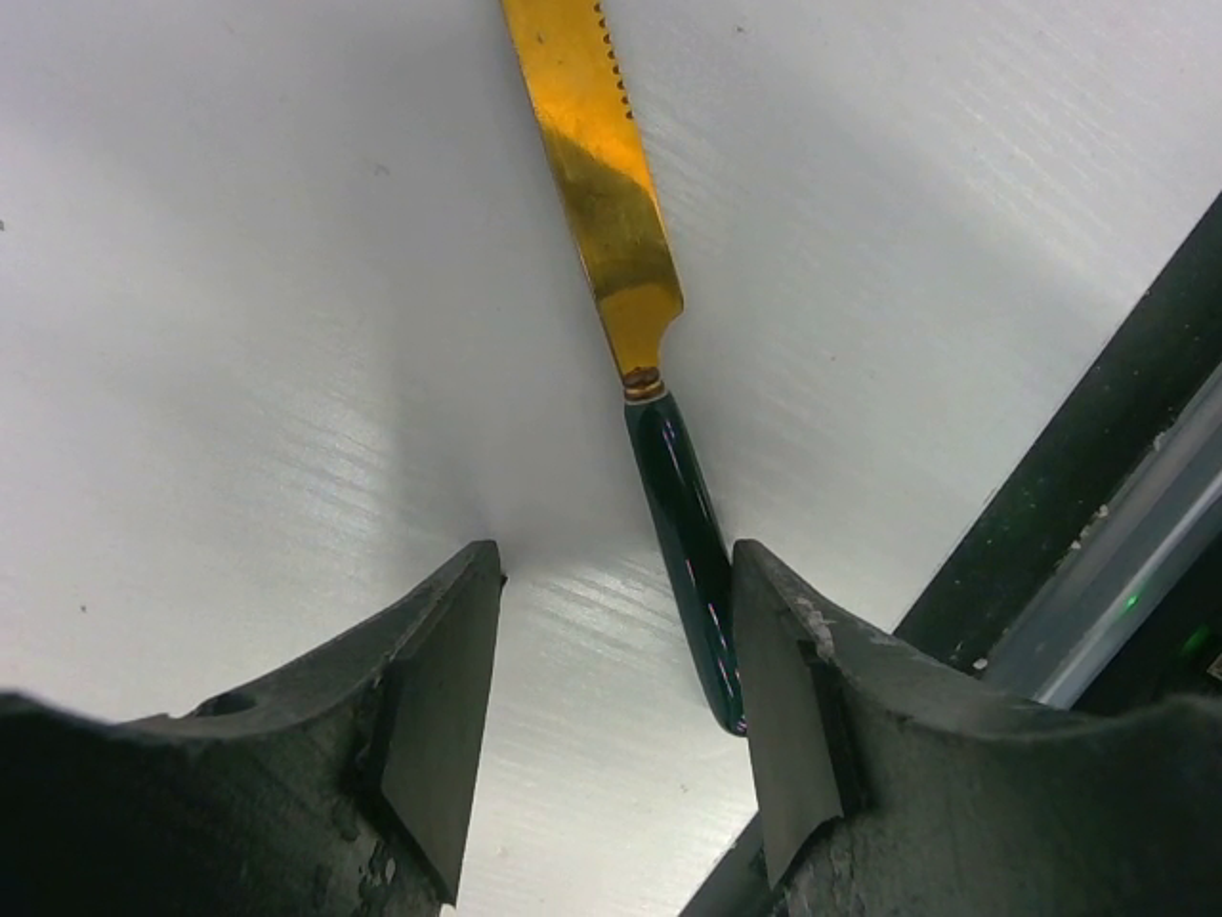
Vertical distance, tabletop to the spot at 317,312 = 0 millimetres
